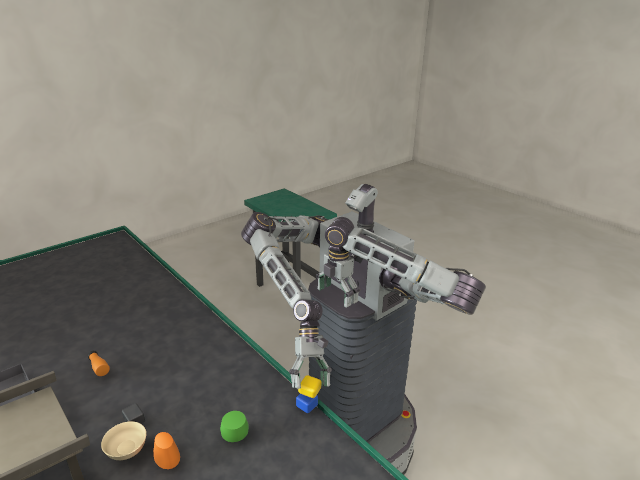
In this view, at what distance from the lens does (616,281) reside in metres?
3.96

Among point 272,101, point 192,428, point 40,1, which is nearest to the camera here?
point 192,428

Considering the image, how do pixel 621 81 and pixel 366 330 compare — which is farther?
pixel 621 81

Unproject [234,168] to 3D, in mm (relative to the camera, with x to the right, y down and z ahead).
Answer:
(-839, -702, 4747)

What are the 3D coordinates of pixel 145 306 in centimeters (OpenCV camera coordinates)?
(-75.5, 28.8, 209.4)

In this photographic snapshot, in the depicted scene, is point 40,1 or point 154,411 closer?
point 154,411

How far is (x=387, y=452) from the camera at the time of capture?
86.15 inches

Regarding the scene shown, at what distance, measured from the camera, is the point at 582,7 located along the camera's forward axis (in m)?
4.50

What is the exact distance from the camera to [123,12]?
359.0 cm

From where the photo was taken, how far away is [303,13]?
461.4 cm

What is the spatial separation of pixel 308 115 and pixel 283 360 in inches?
114.77

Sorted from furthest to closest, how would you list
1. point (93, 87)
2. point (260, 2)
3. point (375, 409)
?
point (260, 2) → point (93, 87) → point (375, 409)

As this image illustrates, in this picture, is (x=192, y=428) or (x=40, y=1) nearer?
(x=192, y=428)

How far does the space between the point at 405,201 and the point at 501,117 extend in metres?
1.45

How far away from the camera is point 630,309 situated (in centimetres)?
362.3

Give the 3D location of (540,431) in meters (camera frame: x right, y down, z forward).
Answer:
(1.195, 1.038, 2.621)

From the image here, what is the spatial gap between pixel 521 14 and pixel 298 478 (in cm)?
510.2

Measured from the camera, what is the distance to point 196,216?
15.298ft

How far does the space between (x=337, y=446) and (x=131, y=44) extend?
342.9cm

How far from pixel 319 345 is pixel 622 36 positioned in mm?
4469

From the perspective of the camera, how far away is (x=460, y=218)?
498.1cm

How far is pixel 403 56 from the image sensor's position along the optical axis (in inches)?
225.92

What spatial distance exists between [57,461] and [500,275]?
3.52 m
